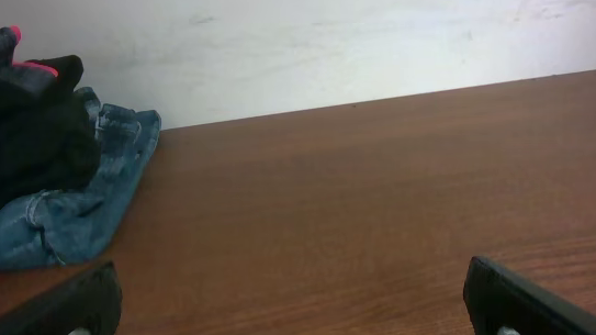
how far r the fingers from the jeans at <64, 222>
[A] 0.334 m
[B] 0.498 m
A
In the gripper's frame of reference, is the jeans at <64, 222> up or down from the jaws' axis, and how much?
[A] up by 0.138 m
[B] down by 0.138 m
B
